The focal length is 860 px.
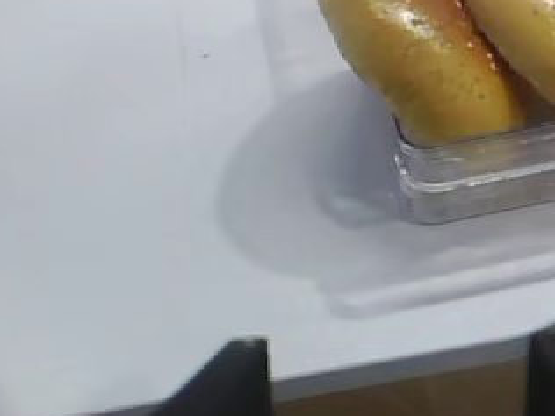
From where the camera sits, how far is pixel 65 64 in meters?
0.39

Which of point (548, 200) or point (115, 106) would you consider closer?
point (548, 200)

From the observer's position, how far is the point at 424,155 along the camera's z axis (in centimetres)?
27.0

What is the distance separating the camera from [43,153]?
363 millimetres

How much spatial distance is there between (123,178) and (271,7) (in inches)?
4.24

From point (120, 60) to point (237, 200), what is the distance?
99 millimetres

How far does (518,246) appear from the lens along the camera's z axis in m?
0.29

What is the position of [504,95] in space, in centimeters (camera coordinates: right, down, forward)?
(7.4, -3.7, 27.5)

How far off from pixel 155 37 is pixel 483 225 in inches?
6.92

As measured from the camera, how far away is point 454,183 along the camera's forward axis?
0.889 ft

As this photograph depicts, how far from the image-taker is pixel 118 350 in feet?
0.99

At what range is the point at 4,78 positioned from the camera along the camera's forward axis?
1.293ft

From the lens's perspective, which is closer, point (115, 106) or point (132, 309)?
point (132, 309)

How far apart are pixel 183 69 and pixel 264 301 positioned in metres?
0.12

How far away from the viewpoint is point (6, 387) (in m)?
0.30

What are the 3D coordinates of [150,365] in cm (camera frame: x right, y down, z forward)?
(-4.2, 5.3, 29.6)

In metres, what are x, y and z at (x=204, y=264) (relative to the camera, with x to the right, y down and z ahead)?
(-0.026, 0.020, 0.317)

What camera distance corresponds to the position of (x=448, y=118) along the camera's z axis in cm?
27.2

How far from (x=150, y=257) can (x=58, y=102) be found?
95 millimetres

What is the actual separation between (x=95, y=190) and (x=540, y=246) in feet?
0.56

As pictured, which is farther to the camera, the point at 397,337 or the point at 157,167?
the point at 157,167
